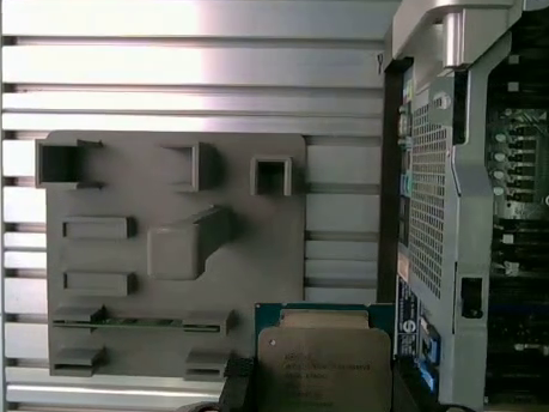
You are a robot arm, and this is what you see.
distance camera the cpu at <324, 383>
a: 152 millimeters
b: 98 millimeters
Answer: a
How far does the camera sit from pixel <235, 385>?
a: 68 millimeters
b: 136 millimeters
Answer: b
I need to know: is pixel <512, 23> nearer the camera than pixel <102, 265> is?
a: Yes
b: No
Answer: a
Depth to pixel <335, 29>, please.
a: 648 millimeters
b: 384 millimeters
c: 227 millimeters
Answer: b
